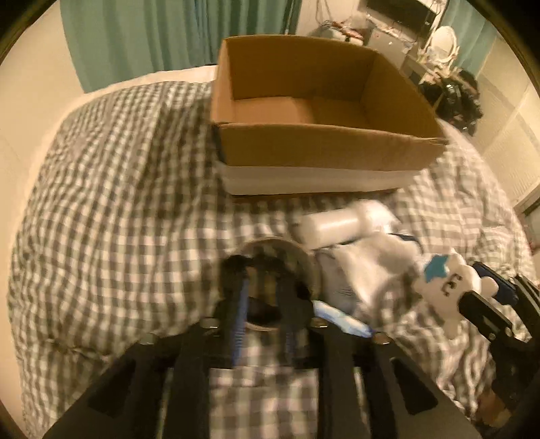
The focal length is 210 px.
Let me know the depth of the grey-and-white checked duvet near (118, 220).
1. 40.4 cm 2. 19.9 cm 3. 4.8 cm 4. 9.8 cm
2. 19.9 cm
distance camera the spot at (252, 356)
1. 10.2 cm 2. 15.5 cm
2. 15.5 cm
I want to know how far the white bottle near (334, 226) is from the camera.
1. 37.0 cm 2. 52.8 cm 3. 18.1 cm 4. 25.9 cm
3. 18.1 cm
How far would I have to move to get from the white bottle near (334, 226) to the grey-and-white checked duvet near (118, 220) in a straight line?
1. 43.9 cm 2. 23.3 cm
2. 23.3 cm
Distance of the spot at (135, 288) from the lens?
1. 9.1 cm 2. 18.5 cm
2. 18.5 cm
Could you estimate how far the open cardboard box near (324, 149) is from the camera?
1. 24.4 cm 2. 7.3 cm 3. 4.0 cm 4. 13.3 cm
4. 13.3 cm
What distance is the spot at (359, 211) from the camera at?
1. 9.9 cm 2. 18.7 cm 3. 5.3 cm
2. 18.7 cm
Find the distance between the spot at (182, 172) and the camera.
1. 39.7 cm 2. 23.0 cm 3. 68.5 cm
2. 23.0 cm
